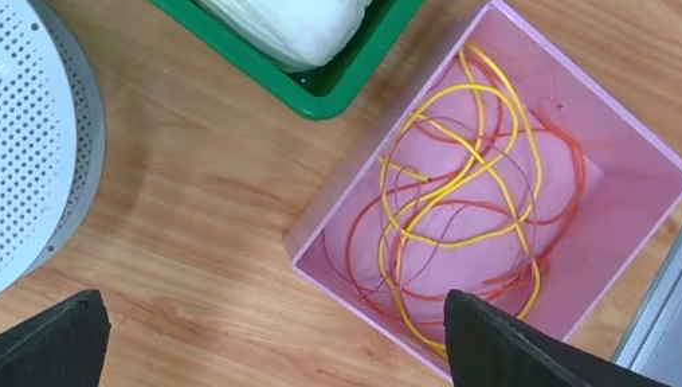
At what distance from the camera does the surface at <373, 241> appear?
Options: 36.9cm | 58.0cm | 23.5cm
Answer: 36.9cm
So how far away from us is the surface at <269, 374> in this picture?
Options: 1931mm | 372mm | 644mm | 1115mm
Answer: 372mm
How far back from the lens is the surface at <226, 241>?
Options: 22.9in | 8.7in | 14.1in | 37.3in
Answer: 14.1in
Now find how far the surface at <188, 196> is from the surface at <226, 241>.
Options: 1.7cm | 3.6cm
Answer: 3.6cm
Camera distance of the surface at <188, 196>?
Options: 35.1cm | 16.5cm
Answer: 35.1cm
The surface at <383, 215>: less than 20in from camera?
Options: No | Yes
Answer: Yes
